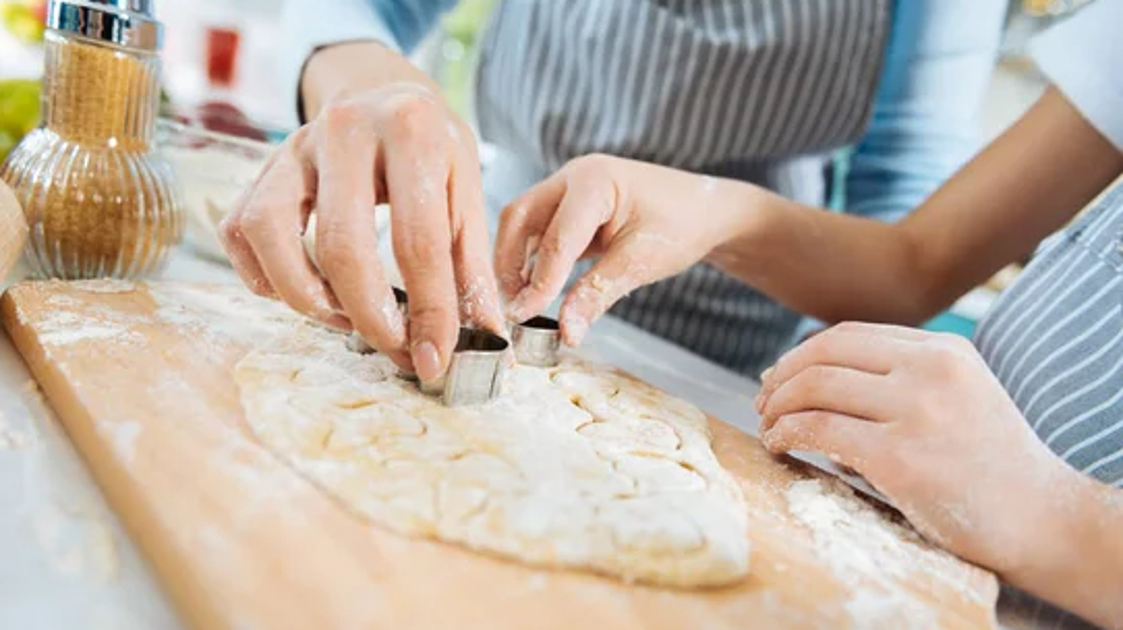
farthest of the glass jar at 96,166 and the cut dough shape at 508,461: The glass jar.
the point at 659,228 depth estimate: 53.7 centimetres.
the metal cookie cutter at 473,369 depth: 42.8 centimetres.
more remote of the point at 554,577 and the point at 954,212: The point at 954,212.
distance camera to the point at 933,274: 65.1 centimetres.
